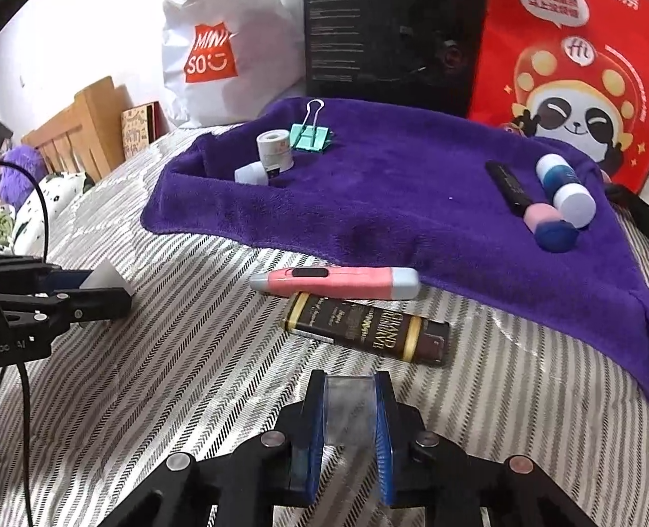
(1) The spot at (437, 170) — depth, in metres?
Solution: 0.248 m.
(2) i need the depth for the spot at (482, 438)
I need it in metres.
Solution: 0.101 m.
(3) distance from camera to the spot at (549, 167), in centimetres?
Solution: 21.1 cm.
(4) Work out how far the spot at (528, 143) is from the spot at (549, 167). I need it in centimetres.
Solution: 4.5 cm.
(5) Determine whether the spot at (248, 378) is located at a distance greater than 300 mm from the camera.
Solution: No.
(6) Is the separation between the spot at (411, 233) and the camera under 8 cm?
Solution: No.
